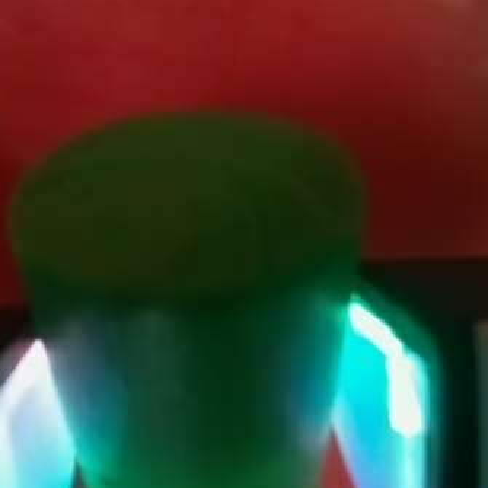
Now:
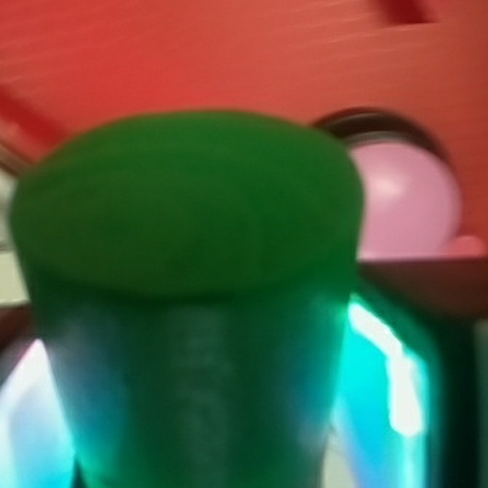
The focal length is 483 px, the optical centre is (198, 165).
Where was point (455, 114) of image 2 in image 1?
out of view
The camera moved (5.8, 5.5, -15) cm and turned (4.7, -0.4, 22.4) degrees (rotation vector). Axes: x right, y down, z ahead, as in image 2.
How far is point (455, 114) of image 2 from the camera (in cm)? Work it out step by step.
Same point in image 1: out of view, so can't triangulate
Depth by eye: about 23.7 cm
